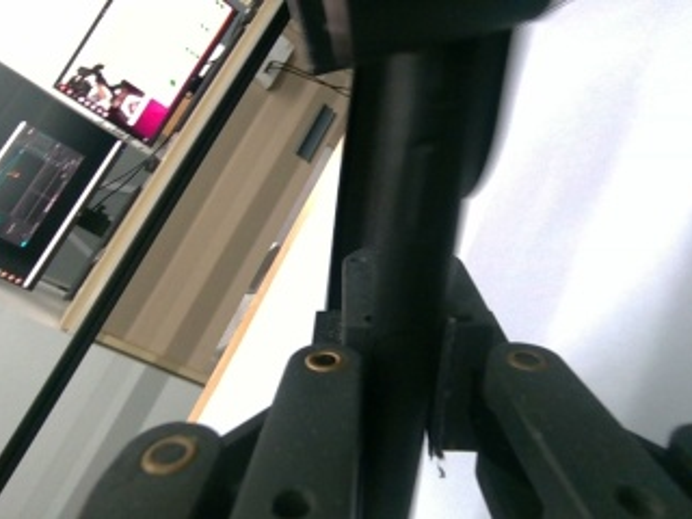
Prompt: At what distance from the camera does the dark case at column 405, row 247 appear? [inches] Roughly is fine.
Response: about 3 in

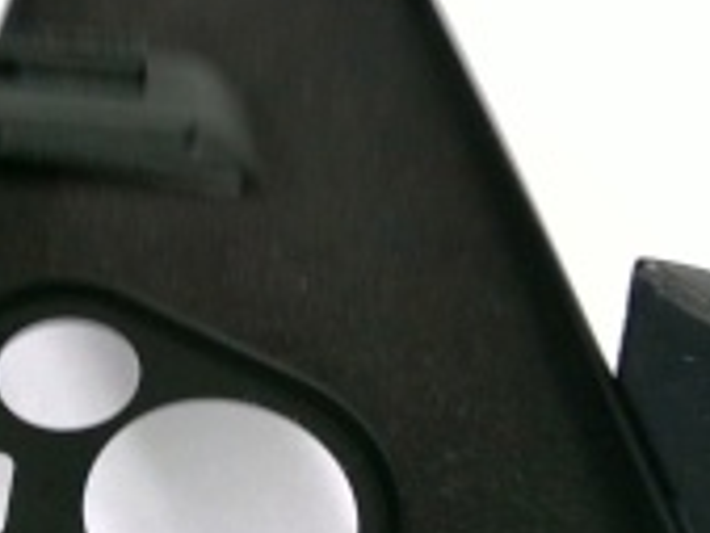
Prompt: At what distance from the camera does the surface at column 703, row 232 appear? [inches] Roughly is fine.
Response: about 10 in

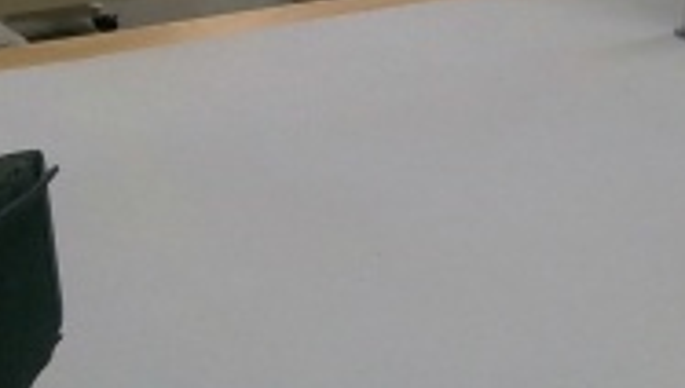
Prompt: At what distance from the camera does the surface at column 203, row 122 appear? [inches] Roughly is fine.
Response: about 15 in

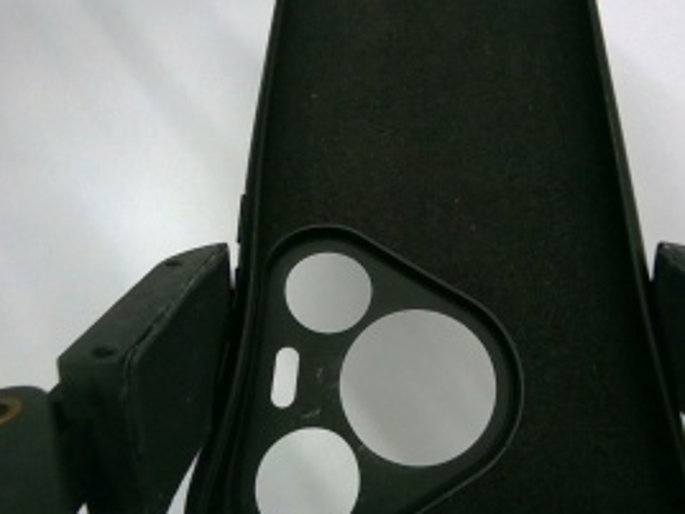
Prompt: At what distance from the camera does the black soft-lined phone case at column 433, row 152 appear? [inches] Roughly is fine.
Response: about 4 in

